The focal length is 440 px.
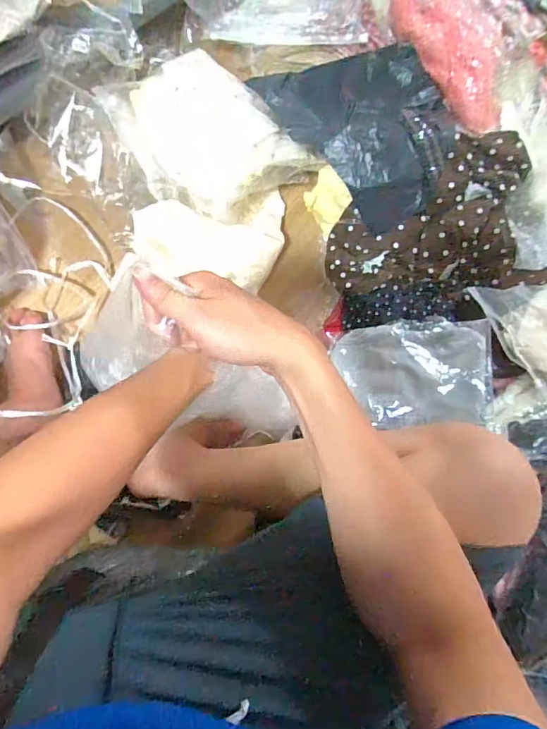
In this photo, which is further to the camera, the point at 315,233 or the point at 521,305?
the point at 315,233

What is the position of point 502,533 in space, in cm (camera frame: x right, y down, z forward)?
(18.9, 13.9, 36.5)

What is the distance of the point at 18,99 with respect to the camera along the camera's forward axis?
0.62m

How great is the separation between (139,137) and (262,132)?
18.3 centimetres

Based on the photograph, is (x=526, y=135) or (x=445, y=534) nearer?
(x=445, y=534)

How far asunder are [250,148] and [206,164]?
7.0cm

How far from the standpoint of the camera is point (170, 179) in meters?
0.67

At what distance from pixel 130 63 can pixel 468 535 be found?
714mm

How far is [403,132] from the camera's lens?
62.3cm

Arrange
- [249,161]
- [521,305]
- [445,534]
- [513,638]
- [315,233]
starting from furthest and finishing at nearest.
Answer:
[315,233] > [249,161] > [521,305] > [513,638] > [445,534]

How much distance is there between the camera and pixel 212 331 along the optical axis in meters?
0.31

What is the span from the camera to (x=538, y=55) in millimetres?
680

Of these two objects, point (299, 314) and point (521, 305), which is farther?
point (299, 314)

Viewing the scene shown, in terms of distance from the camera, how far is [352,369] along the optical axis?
62.0cm

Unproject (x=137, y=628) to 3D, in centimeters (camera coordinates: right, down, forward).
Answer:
(-11.3, 22.0, 36.8)

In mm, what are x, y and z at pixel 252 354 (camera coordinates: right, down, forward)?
(-15, -7, 312)

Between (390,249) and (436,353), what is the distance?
0.567 ft

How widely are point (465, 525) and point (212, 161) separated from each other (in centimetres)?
58.7

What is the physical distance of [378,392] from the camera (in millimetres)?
601

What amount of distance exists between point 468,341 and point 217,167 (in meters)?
0.44

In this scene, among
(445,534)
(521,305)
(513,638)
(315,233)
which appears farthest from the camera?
(315,233)

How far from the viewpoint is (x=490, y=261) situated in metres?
0.63

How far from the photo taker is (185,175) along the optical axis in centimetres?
66.7
